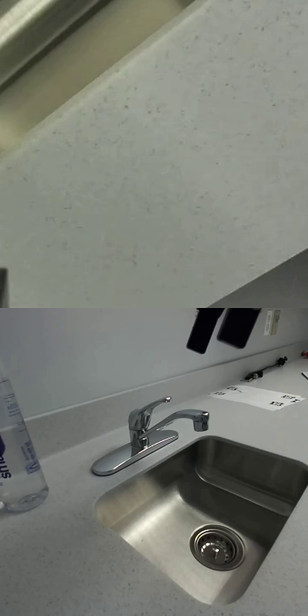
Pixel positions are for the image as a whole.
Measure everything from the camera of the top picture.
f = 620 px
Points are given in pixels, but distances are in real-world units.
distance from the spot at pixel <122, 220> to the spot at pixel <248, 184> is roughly 97 mm
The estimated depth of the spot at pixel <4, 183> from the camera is 421 mm.
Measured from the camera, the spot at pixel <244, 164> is 466 mm away.
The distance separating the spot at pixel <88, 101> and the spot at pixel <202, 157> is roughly 98 mm.
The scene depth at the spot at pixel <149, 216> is 472 mm.
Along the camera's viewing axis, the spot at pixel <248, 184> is 478 mm out.
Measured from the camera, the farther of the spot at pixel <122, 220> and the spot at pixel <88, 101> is the spot at pixel <122, 220>.
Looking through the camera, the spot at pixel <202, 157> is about 451 mm away.
